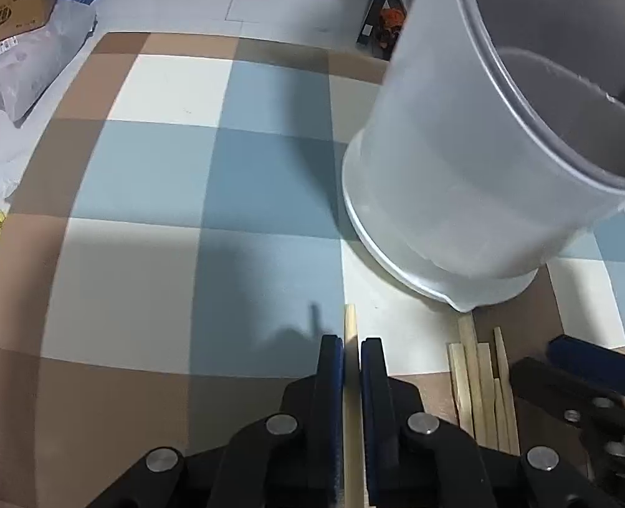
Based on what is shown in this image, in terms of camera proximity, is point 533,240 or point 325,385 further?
point 533,240

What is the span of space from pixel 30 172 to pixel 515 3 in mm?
224

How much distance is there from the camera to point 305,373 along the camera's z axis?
14.5 cm

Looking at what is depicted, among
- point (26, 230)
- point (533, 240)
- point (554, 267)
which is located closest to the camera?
point (533, 240)

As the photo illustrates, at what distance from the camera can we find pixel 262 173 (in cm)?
18.4

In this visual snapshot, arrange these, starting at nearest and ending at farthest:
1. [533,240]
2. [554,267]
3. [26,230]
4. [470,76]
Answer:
1. [470,76]
2. [533,240]
3. [26,230]
4. [554,267]

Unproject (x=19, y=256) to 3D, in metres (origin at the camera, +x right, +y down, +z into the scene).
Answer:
(-0.133, 0.001, 0.136)

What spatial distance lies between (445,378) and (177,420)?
0.366ft

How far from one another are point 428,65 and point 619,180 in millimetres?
65

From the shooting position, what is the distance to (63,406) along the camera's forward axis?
11.6 centimetres

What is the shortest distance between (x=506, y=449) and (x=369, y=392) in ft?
0.345

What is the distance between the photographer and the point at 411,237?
14.4 cm

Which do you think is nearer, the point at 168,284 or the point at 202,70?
the point at 168,284

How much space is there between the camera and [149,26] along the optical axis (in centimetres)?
84.9

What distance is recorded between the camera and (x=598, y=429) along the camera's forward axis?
0.316 ft

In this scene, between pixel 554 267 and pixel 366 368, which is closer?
pixel 366 368

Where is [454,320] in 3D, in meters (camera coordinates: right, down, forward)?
(0.066, 0.031, 0.169)

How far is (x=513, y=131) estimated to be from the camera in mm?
84

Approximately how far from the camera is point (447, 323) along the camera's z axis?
16.7cm

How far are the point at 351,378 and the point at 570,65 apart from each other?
0.139 m

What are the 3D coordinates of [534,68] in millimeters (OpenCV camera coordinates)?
(60, -52, 84)

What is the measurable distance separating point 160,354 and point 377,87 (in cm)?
20.7

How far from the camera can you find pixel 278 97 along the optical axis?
211mm
